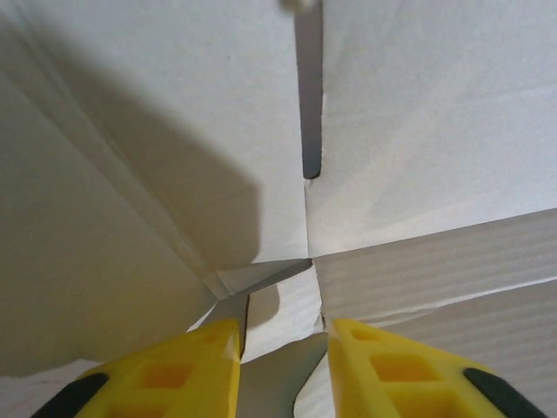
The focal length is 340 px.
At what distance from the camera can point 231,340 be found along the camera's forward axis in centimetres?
8.0

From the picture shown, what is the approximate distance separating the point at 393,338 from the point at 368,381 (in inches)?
0.76

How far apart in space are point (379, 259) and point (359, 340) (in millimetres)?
48

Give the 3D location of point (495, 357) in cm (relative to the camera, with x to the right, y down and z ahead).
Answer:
(7.8, 5.3, 12.2)

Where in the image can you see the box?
(157,131)

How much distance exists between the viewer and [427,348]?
7.2 centimetres

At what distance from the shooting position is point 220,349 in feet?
0.24

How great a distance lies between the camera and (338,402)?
0.08 metres

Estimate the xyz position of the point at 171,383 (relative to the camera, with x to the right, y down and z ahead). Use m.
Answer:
(-0.022, 0.035, 0.068)

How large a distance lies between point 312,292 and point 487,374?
6.4 cm

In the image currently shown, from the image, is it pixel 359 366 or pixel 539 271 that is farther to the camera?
pixel 539 271

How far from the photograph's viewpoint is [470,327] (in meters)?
0.12

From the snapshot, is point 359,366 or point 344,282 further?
point 344,282

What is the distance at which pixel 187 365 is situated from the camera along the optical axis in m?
0.07

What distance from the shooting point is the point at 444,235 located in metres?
0.12

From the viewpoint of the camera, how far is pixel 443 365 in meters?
0.07

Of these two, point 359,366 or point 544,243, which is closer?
point 359,366
